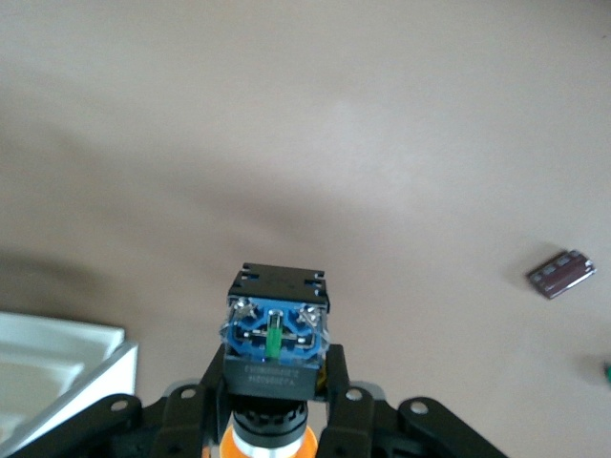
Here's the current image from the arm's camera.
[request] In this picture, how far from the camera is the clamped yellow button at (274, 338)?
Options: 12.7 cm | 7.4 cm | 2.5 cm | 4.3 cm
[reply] 12.7 cm
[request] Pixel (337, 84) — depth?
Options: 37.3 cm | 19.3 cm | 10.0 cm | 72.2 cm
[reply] 37.3 cm
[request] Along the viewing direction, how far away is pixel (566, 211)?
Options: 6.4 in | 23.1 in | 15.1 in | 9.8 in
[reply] 15.1 in
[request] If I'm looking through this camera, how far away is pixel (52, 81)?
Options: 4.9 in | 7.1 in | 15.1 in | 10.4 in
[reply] 15.1 in
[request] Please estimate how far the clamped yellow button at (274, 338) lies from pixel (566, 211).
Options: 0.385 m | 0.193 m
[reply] 0.385 m
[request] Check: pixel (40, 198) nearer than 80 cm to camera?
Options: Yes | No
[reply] Yes
